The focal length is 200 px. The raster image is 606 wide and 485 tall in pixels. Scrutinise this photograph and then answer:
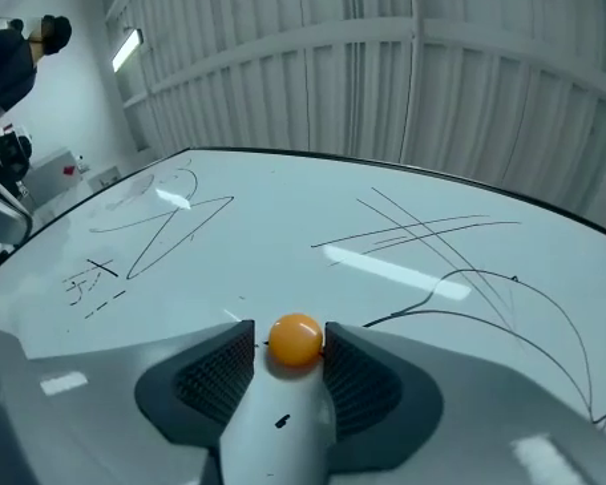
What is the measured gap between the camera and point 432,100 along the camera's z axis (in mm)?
965

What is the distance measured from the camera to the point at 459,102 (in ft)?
2.917

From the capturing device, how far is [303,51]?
108.7 cm

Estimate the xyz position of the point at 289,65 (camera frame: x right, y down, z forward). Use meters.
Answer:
(-0.092, -1.347, 1.210)

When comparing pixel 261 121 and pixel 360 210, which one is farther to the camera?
pixel 261 121

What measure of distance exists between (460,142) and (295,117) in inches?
48.71

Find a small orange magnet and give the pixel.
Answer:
[295,340]

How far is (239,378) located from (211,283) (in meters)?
0.076

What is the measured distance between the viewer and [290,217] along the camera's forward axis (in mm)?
204

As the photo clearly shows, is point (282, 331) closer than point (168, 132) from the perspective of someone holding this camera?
Yes

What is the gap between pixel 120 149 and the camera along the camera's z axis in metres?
2.634

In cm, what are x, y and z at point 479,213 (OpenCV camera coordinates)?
(20.3, -3.0, 18.9)

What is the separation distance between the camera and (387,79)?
1006 millimetres

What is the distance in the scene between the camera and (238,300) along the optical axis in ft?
0.436

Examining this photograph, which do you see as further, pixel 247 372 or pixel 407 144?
pixel 407 144

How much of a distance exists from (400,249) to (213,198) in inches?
9.08

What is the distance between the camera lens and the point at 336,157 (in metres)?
0.332

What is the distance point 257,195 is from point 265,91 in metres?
1.732
